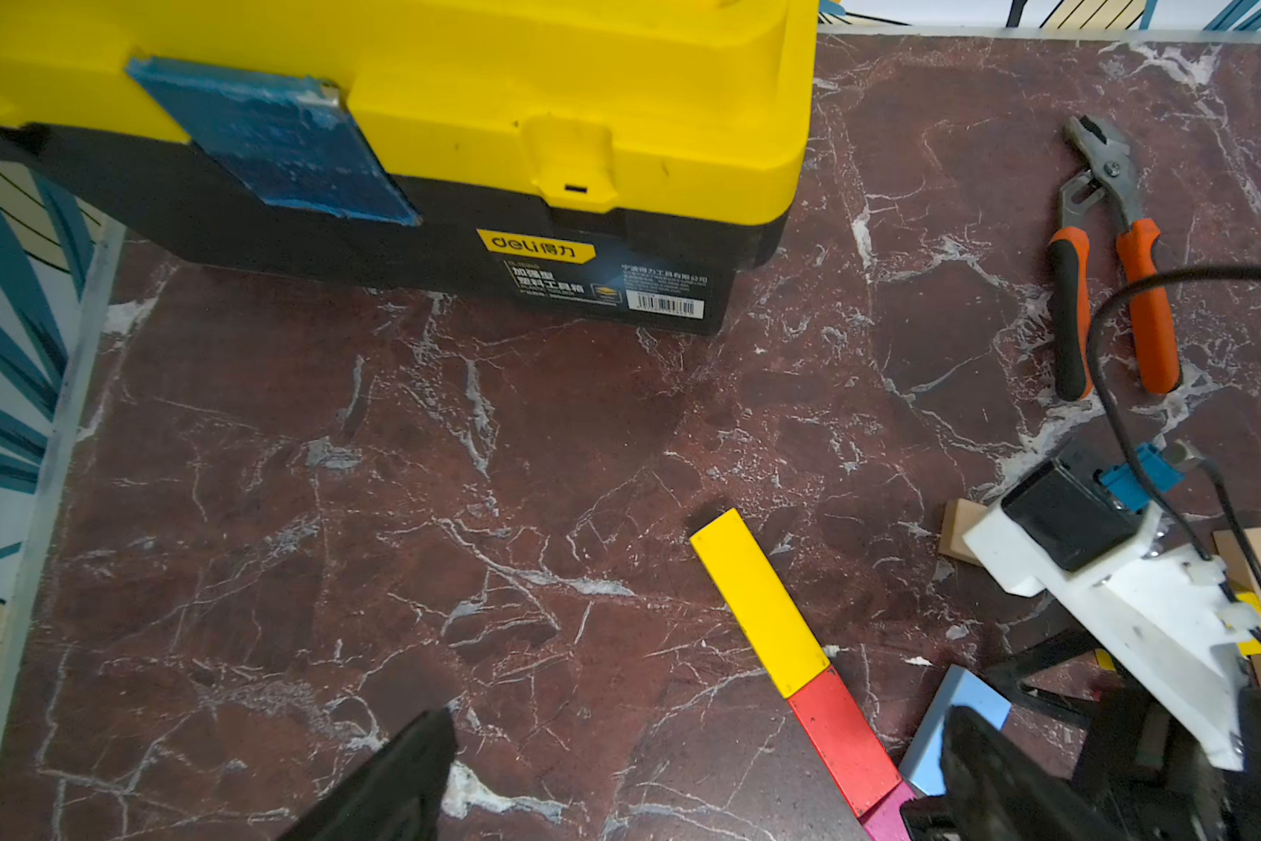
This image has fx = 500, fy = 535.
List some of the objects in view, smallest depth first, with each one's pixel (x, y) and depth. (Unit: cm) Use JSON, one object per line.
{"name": "blue block", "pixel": [292, 141], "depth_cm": 16.8}
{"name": "red block", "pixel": [859, 764], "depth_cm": 24.9}
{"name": "yellow block", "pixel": [776, 630], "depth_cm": 26.1}
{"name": "orange handled pliers", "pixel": [1111, 170], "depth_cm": 33.7}

